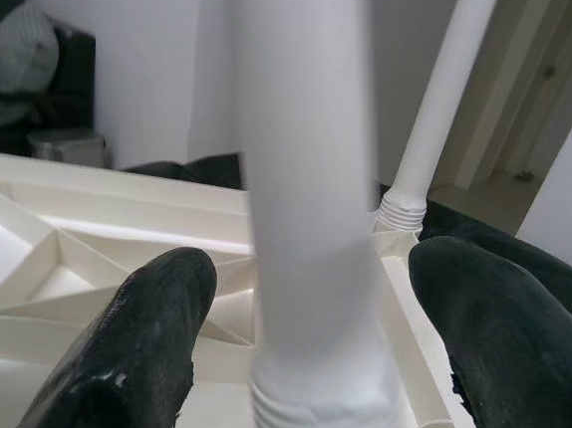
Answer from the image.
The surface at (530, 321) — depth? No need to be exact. 0.06 m.
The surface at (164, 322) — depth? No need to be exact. 0.07 m.
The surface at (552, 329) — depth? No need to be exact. 0.06 m.
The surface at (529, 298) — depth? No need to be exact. 0.07 m.
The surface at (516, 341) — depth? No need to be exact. 0.06 m.
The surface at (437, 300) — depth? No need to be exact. 0.09 m.
